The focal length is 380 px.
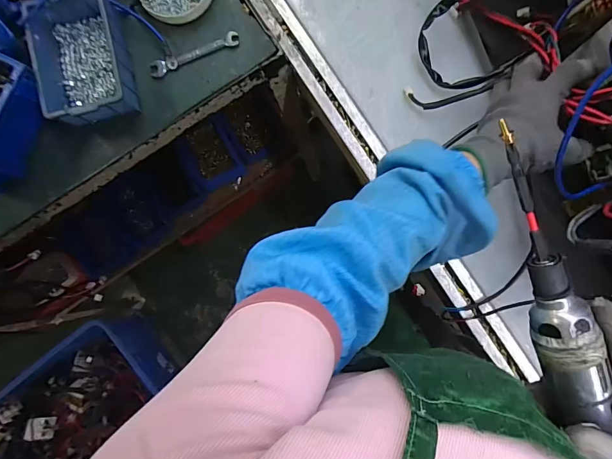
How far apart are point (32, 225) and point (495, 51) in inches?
25.86

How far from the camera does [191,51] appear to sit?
20.03 inches

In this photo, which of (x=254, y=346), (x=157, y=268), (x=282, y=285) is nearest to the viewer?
(x=254, y=346)

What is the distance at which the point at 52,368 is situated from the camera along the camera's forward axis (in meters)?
1.141

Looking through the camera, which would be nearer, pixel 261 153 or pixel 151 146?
pixel 151 146

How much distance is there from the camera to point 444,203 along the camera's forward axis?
1.006 ft

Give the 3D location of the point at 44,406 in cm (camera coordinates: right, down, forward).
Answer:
(-76.5, 52.3, 115.0)

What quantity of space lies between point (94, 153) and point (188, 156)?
14.25 inches

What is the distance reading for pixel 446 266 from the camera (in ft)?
1.586

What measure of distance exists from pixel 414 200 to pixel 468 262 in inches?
8.76

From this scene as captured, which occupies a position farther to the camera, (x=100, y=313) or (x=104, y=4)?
(x=100, y=313)

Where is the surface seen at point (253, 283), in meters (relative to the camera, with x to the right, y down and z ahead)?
(-0.036, 0.038, 0.266)

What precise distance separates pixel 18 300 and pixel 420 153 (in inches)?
34.00

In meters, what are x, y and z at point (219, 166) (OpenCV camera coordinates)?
(-0.202, -0.149, 0.909)

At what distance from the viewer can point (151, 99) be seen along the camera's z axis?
20.28 inches

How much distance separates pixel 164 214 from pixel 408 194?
70.4 cm

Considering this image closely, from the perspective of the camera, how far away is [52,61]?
51.1 centimetres

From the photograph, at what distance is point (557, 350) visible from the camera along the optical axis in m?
0.240

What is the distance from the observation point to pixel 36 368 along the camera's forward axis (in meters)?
1.129

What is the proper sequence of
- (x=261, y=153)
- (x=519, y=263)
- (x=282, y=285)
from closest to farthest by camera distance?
(x=282, y=285), (x=519, y=263), (x=261, y=153)

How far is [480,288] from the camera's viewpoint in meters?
0.475

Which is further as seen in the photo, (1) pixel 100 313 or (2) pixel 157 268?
(2) pixel 157 268

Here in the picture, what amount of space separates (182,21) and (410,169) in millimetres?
385
